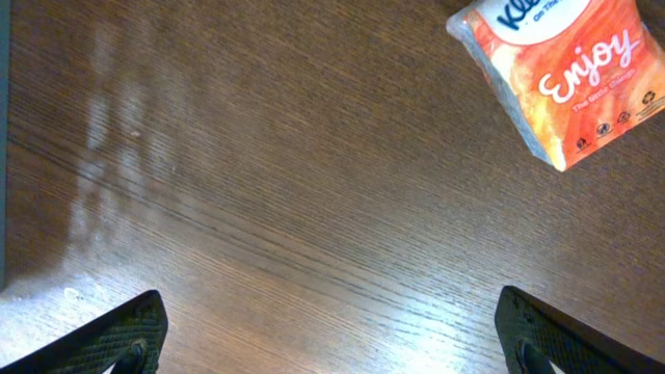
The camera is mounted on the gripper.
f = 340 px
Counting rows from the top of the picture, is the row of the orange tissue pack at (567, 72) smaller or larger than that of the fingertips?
Smaller.

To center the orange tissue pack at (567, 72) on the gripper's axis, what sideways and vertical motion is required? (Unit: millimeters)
Right 83 millimeters, up 57 millimeters.

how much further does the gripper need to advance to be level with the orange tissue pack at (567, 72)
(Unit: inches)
2.1 inches.

